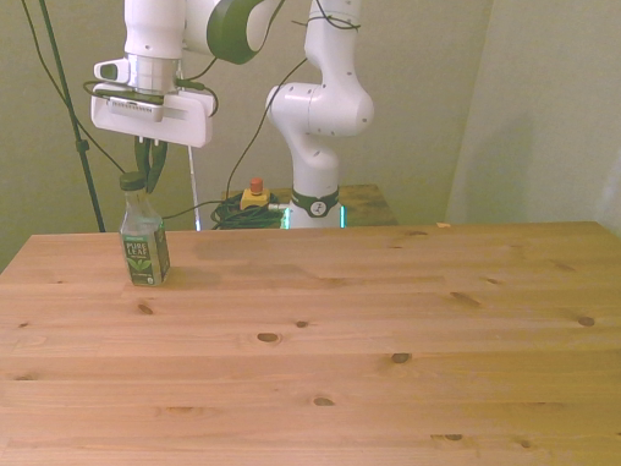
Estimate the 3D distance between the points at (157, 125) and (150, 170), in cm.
8.2
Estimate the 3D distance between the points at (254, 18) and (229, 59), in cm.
6.7
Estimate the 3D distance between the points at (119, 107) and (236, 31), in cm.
22.1
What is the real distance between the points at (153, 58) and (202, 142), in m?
0.141
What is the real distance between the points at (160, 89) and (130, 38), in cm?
8.1
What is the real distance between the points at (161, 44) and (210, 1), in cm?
9.8
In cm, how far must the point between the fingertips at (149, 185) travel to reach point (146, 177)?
1.9
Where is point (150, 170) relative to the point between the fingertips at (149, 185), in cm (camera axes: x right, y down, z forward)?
0.7, -2.0, -2.7
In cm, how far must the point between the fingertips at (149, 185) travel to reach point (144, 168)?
3.6
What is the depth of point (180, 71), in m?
0.748
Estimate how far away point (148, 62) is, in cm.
70.9
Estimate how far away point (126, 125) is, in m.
0.790
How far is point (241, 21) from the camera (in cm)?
70.2
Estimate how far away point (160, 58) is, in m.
0.721
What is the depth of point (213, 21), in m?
0.711
